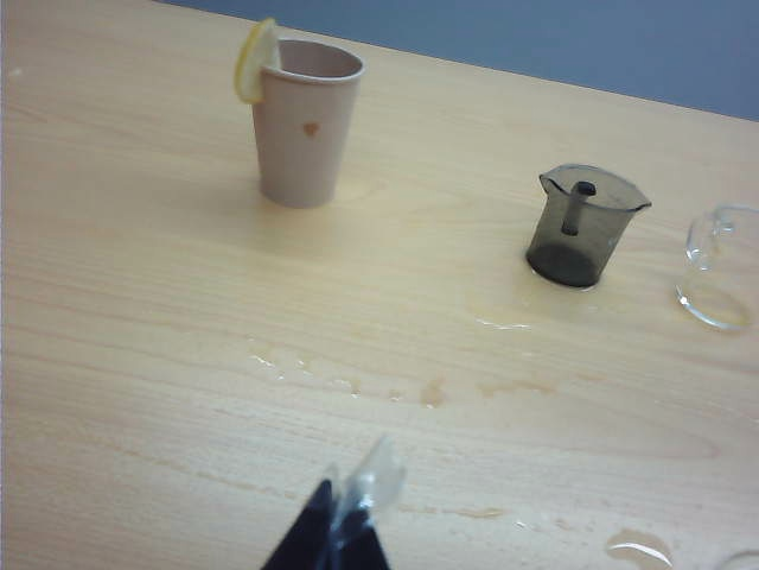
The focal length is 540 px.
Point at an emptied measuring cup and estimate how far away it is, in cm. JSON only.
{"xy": [591, 204], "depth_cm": 31.6}
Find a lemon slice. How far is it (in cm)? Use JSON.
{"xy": [259, 52], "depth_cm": 30.6}
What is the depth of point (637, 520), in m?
0.229
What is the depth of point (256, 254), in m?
0.331
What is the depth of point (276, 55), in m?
0.325
